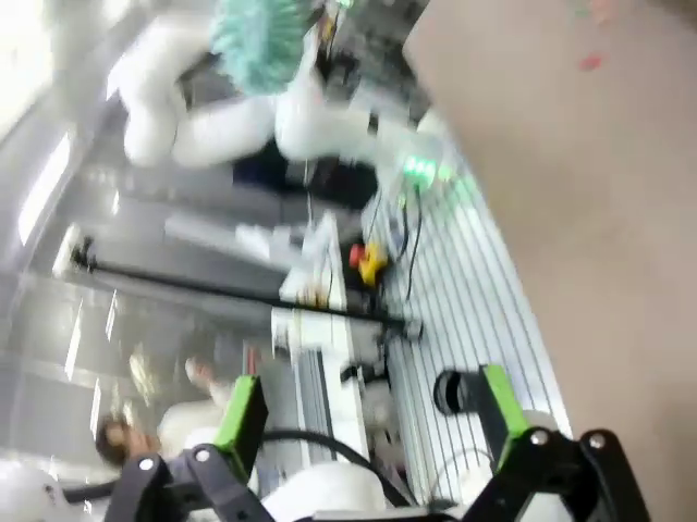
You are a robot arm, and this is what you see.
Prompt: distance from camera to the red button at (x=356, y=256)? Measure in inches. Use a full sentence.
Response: The distance from the camera to the red button at (x=356, y=256) is 39.6 in.

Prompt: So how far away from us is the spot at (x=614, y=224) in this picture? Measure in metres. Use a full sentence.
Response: In this image, the depth of the spot at (x=614, y=224) is roughly 0.347 m.

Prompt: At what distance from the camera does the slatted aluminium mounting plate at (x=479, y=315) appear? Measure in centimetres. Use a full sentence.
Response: Along the camera's viewing axis, the slatted aluminium mounting plate at (x=479, y=315) is 70.2 cm out.

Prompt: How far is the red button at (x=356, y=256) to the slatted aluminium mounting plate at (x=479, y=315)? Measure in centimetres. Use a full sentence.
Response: The actual distance between the red button at (x=356, y=256) and the slatted aluminium mounting plate at (x=479, y=315) is close to 39.6 cm.

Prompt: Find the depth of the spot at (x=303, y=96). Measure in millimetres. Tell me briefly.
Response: The spot at (x=303, y=96) sits 714 mm from the camera.

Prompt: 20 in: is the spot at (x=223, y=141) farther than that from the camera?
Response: yes

